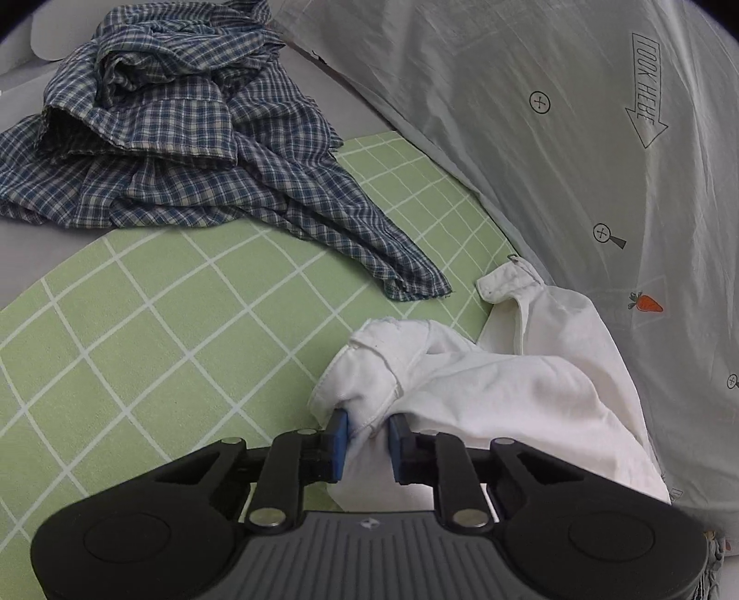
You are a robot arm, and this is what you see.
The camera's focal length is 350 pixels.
How far does the camera sit from point (596, 266) in inches? A rough figure will do.

16

Tell me how far it is between point (160, 128) and point (220, 478). [inches] A rough figure will do.

8

what is distance between point (596, 266) and point (251, 74)
[inches] A rough figure will do.

19

